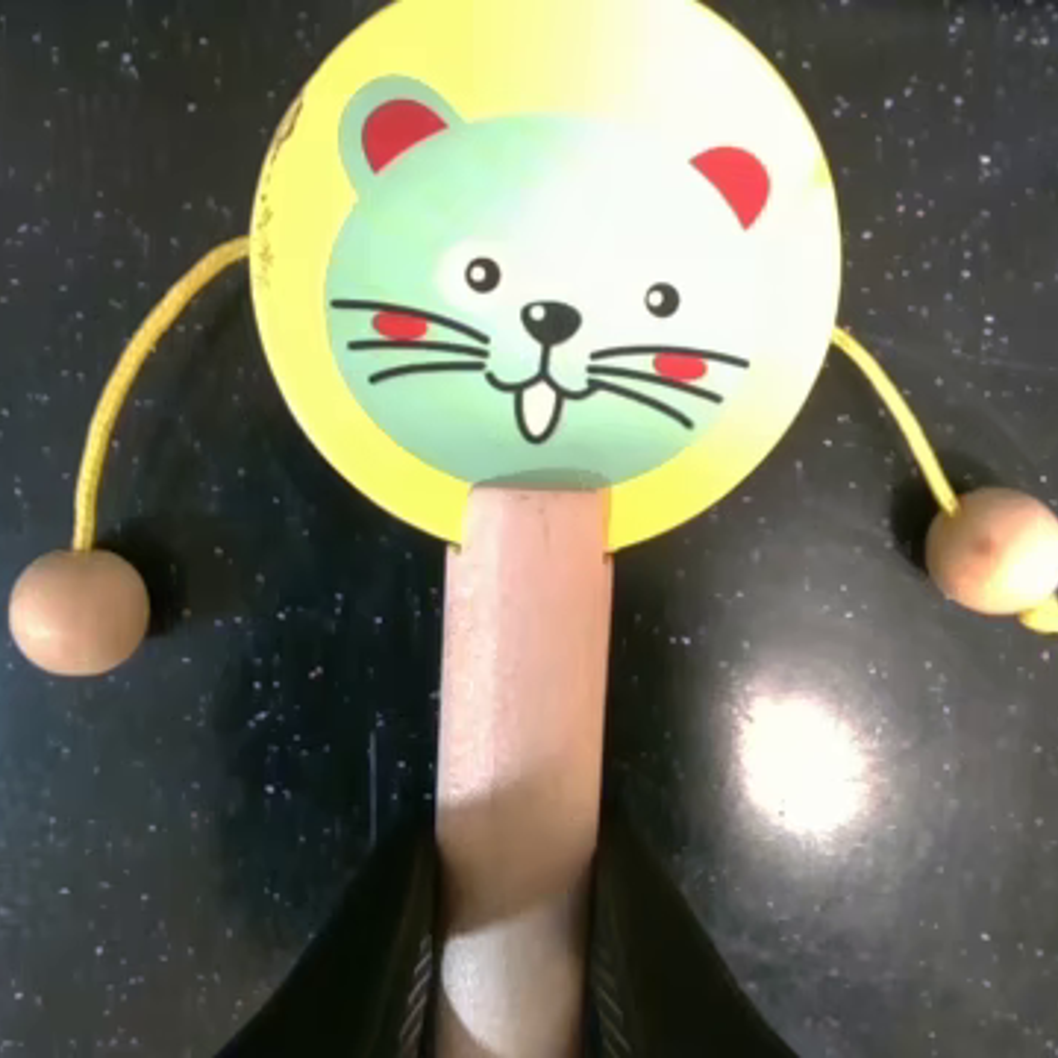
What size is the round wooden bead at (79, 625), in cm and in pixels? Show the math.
Actual size ≈ 1.1 cm
Edges: (79, 553), (79, 674)
Size in the image = 674 - 553 = 121 px
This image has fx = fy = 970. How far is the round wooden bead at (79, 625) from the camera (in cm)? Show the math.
Distance from the camera = focal length * actual size / size in the image = 970 * 1.1 / 121 = 8.8 cm
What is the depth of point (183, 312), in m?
0.09
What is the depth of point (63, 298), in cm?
9.2
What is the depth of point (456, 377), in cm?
7.4
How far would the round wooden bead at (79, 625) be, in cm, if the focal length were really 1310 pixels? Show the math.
Distance from the camera = focal length * actual size / size in the image = 1310 * 1.1 / 121 = 11.9 cm
